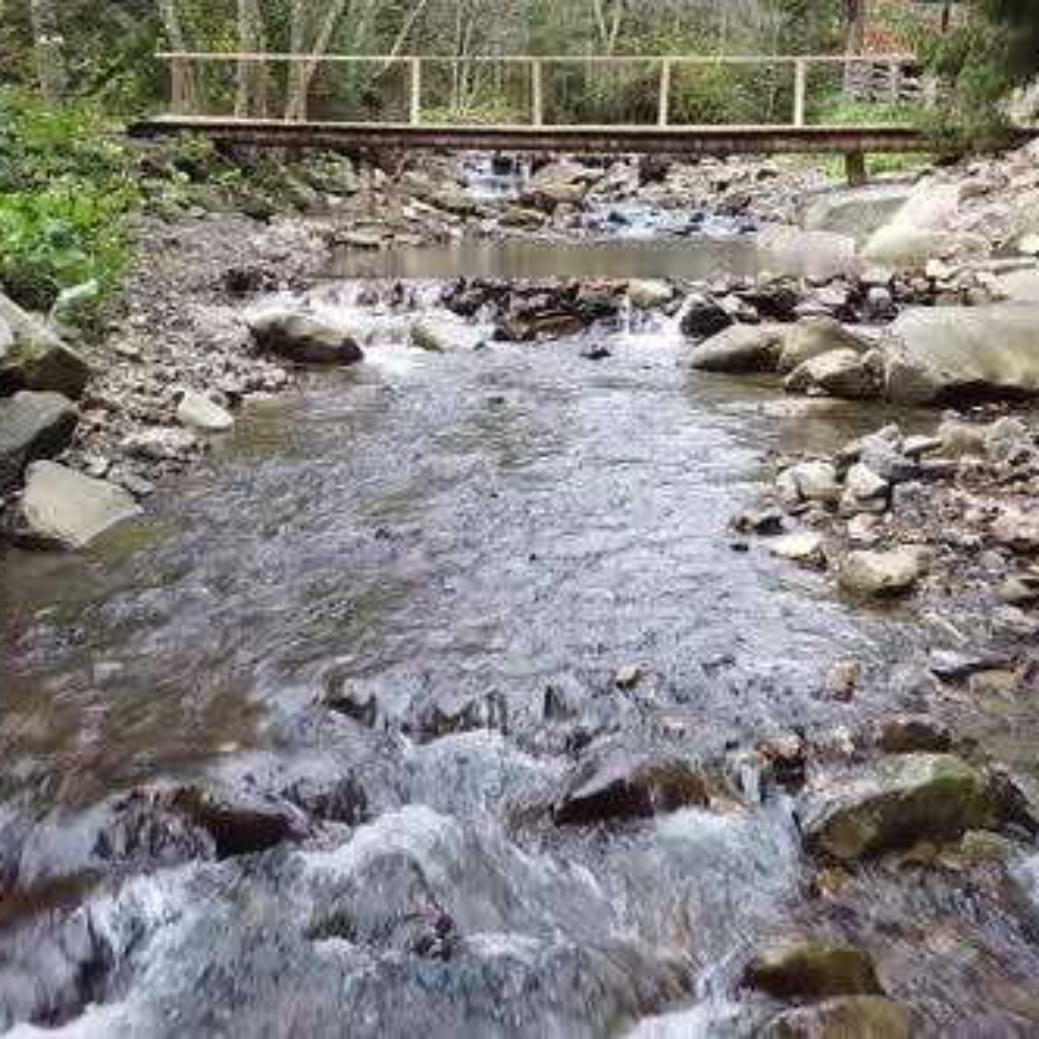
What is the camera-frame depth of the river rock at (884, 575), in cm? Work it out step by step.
Edge pixels: (834, 574), (924, 570)
True size across the view ≈ 38.8 cm
Size in the image = √((924 - 834)² + (574 - 570)²) = 90 px
Focal length ≈ 1190 px
Distance from the camera = focal length · true size / size in the image = 1190 · 38.8 / 90 = 513.0 cm
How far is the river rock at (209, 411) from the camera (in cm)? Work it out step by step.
Edge pixels: (177, 404), (235, 420)
True size across the view ≈ 40.2 cm
Size in the image = √((235 - 177)² + (420 - 404)²) = 60 px
Distance from the camera = focal length · true size / size in the image = 1190 · 40.2 / 60 = 797.3 cm
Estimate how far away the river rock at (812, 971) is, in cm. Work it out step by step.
Edge pixels: (742, 972), (877, 972)
True size across the view ≈ 33.7 cm
Size in the image = 877 - 742 = 135 px
Distance from the camera = focal length · true size / size in the image = 1190 · 33.7 / 135 = 297.1 cm
